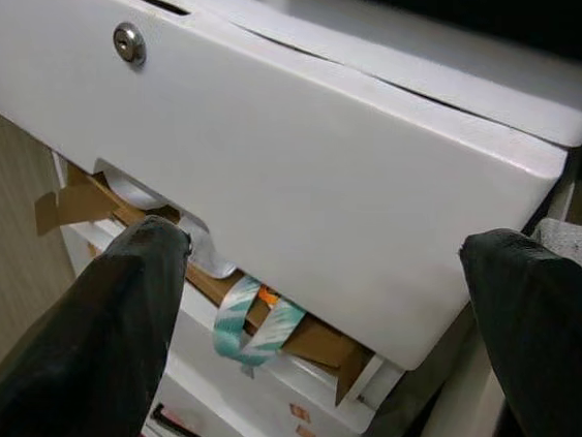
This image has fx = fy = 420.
Question: From where this photo was taken, how far away is the teal-striped ribbon at (251, 330) (cm)? No need to be exact. Spell it out.
Answer: Thirty-three centimetres

Question: Give the depth of the spot at pixel (319, 259) relative to the camera. Report lengths in cm. No need to be exact. Spell it out.
Answer: Twenty-three centimetres

Question: which of the spot at pixel (239, 280) and the spot at pixel (312, 214) does the camera see from farther away
Answer: The spot at pixel (239, 280)

Question: The spot at pixel (135, 384) — depth (cm)? No need to be exact. Spell it out.
Answer: Seven centimetres

Question: What is the distance between the camera and the spot at pixel (348, 124) (cm)? No need to be exact. Spell it out.
Answer: Seventeen centimetres

